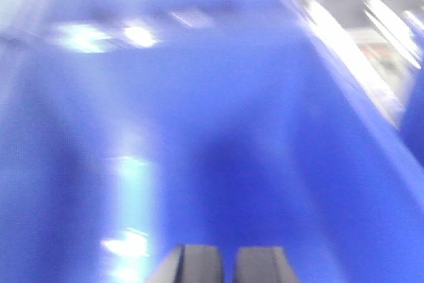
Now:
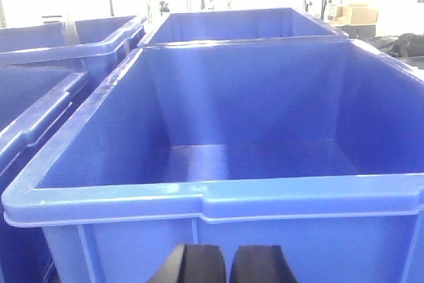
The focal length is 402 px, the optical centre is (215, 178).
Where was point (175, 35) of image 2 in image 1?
out of view
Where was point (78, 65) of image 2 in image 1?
out of view
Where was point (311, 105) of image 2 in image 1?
[261, 112]
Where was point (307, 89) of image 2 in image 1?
[257, 95]
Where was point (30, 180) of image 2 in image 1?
out of view
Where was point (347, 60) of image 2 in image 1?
[309, 65]
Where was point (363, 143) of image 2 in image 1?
[323, 187]
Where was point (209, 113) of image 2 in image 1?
[132, 124]
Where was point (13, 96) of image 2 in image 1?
out of view
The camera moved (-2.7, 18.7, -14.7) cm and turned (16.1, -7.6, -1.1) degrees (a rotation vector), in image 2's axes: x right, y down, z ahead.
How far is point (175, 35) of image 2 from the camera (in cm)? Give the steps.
Same point in image 1: out of view, so can't triangulate
Depth ~ 101.1 cm
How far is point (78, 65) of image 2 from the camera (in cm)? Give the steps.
Same point in image 1: out of view, so can't triangulate
Depth ~ 54.3 cm
